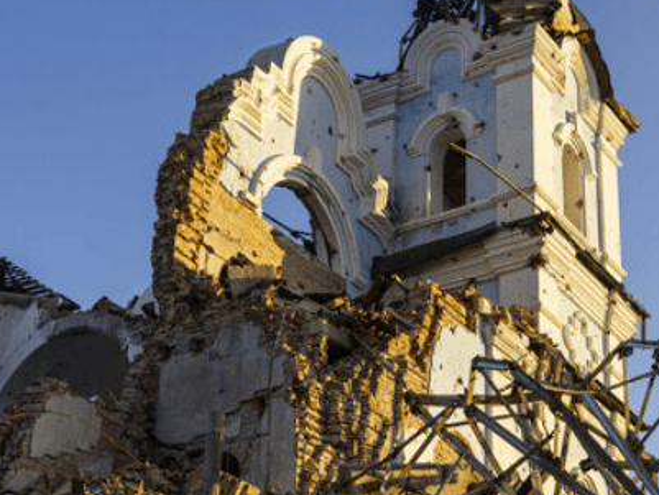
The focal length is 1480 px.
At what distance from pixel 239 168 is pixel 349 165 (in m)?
4.65

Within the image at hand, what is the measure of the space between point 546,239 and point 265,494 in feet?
36.4

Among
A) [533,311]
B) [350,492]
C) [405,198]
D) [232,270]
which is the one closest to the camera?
[350,492]

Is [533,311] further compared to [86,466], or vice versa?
[533,311]

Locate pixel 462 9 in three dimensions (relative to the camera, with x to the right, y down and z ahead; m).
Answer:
(2.85, -5.08, 31.66)

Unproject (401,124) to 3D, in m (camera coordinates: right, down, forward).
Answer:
(1.37, -2.32, 27.95)

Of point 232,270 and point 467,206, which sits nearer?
point 232,270

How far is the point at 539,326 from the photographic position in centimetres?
2343

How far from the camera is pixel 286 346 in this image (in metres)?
16.1

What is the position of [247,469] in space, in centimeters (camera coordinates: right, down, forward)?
(-86, 234, 1551)

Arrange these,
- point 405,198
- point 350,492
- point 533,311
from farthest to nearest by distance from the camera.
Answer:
point 405,198, point 533,311, point 350,492

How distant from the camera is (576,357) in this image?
24.3 meters

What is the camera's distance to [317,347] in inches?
638

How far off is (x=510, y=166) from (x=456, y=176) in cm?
211

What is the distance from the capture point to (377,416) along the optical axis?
16.2 m

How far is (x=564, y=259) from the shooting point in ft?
82.0

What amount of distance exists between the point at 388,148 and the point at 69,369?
741cm

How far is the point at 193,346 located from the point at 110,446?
1612 mm

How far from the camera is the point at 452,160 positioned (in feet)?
92.2

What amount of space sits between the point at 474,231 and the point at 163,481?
457 inches

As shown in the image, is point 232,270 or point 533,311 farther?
point 533,311

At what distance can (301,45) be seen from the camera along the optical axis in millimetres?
23604

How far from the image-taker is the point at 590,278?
25763mm
